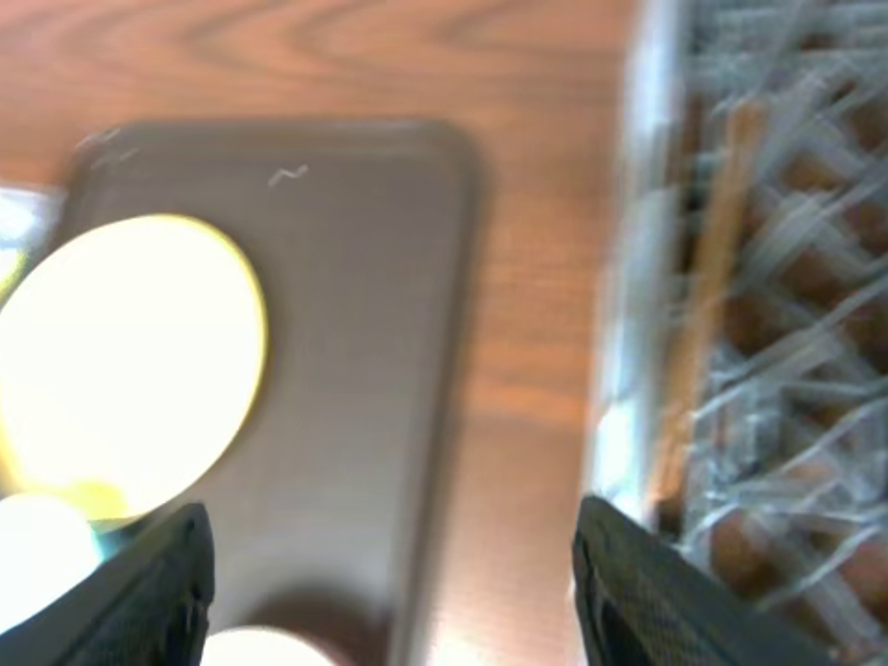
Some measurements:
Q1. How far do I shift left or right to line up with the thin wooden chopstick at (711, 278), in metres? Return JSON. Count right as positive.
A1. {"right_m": 0.162}

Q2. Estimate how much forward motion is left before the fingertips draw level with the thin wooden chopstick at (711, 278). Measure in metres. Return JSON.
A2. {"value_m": 0.210}

